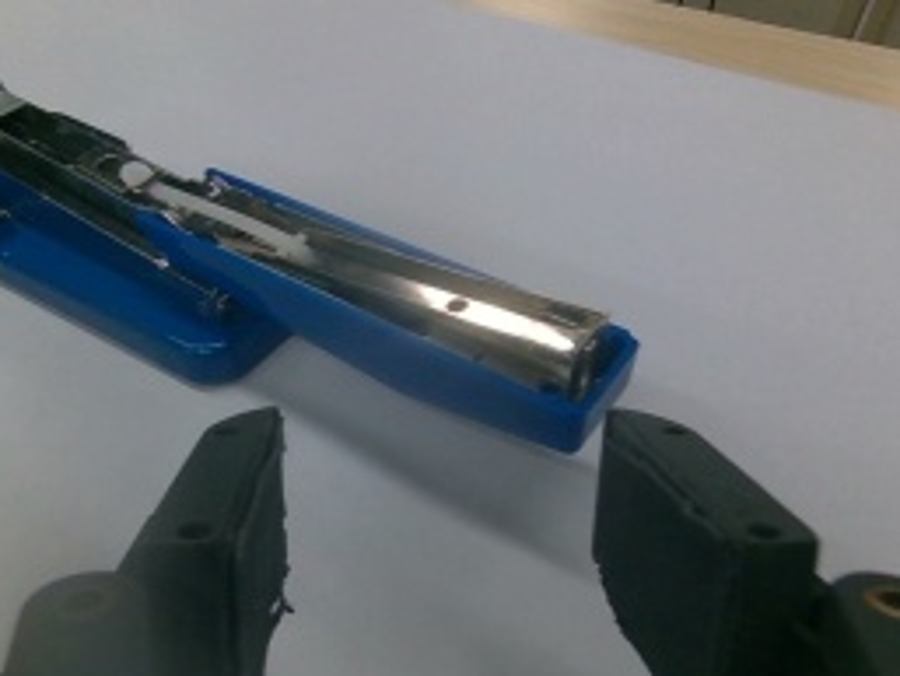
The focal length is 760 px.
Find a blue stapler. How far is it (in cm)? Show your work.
Pixel: (201, 267)
Edge pixels: (211, 382), (287, 197)
Size in the image = √((287 - 211)² + (382 - 197)²) = 200 px
Real size ≈ 4.6 cm
Distance = focal length · real size / size in the image = 760 · 4.6 / 200 = 17.5 cm
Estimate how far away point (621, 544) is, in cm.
8.6
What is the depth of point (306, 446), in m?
0.17
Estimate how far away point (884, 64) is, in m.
0.32
